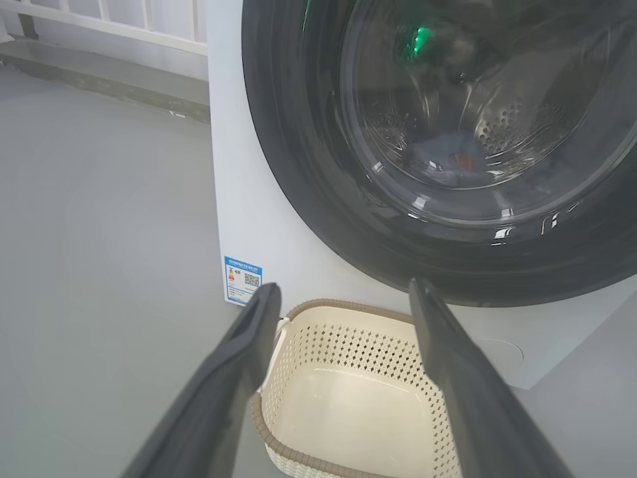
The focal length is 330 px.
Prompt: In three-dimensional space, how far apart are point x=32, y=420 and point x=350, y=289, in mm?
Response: The distance is about 452mm.

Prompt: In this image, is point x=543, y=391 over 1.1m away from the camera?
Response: No

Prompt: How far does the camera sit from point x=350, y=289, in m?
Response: I'd estimate 0.489m.

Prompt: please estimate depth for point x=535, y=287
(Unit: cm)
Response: Somewhere near 34.1cm.

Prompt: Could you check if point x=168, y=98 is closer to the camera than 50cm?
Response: No

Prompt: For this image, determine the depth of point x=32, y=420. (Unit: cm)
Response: 43.9cm.

